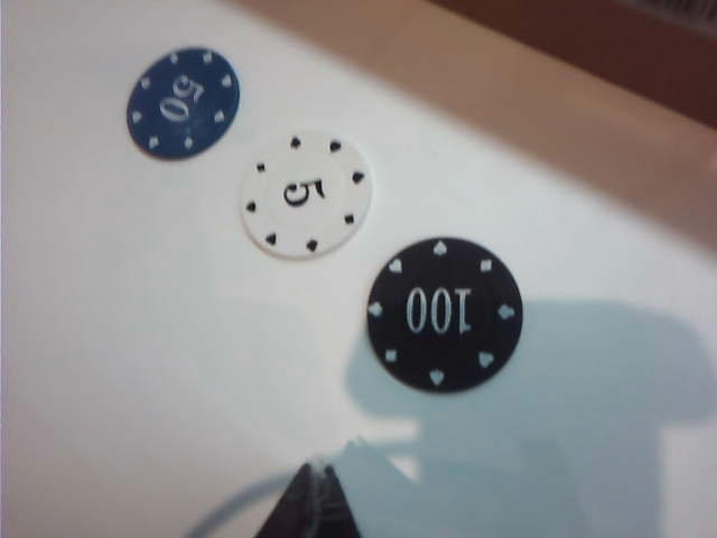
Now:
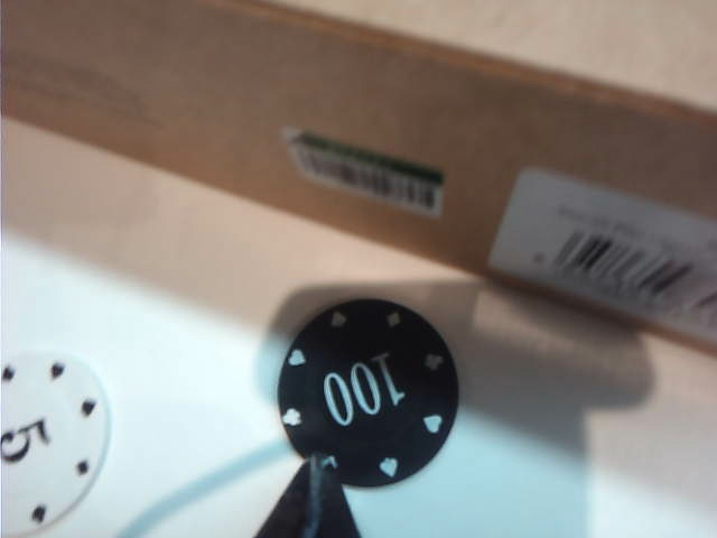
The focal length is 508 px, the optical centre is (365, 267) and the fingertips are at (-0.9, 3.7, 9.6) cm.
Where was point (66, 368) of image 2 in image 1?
[342, 146]
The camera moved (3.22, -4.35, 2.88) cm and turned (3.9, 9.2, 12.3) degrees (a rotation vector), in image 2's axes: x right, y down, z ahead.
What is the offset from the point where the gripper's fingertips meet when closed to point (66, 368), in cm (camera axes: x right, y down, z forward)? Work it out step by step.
Same point in image 1: (342, 146)
Lens distortion: small
With the camera's turn undone = (342, 146) rotated by (-3.9, -9.2, -12.3) degrees = (238, 196)
Parallax in x = 238 − 66 = 172 px
Pixels from centre = 238 − 365 = -127 px
Depth = (focal length × move right − pixels from centre × move ahead) ÷ parallax = (508 × 3.22 − (-127) × 2.88) ÷ 172 = (1635.76 − (-365.76)) ÷ 172 = 2001.52 ÷ 172 = 11.6 cm
Right of the camera = (x − centre x) × depth ÷ focal length = (66 − 365) × 11.6 ÷ 508 = -6.8 cm
Down from the camera = (y − centre y) × depth ÷ focal length = (368 − 267) × 11.6 ÷ 508 = 2.3 cm
From the fingertips = (right, down, depth) − fingertips = (-6.8, 2.3, 11.6) − (-0.9, 3.7, 9.6) = (-5.9, -1.4, 2.0) cm
Would the fingertips close on that exact spot? no
